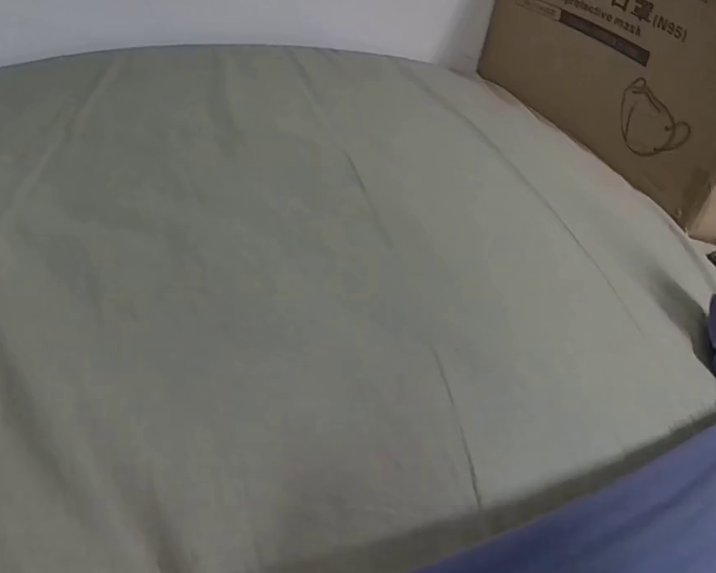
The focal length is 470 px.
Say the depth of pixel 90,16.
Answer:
Approximately 0.641 meters.
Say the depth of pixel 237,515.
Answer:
Approximately 0.162 meters.
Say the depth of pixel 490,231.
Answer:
Approximately 0.400 meters.
